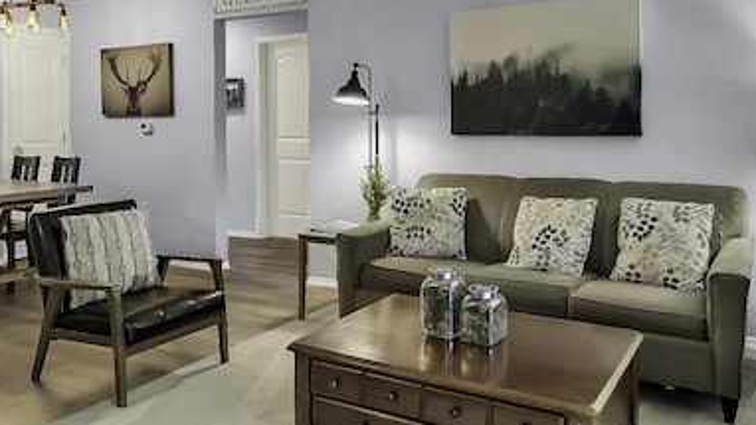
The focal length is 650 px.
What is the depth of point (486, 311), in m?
2.455
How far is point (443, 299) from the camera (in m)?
2.512
